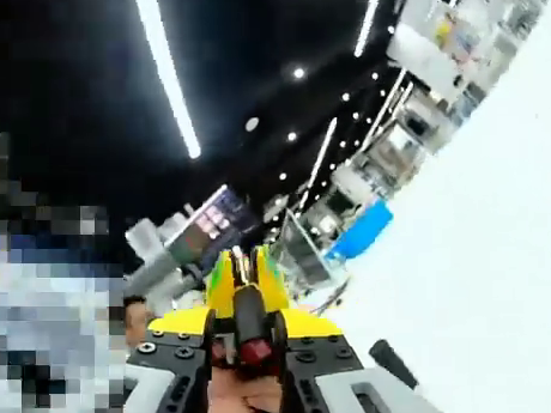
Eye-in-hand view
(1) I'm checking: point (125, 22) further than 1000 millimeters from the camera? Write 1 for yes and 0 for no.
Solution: 1
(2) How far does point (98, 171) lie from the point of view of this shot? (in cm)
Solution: Point (98, 171) sits about 242.1 centimeters away.
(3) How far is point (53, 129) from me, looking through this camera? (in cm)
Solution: I'd say 163.9 centimeters.
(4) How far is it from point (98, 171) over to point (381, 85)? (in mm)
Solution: My estimate is 5910 millimeters.
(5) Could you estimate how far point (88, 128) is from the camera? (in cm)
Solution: It's 194.8 centimeters away.
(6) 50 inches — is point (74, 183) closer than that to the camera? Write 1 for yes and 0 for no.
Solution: 0
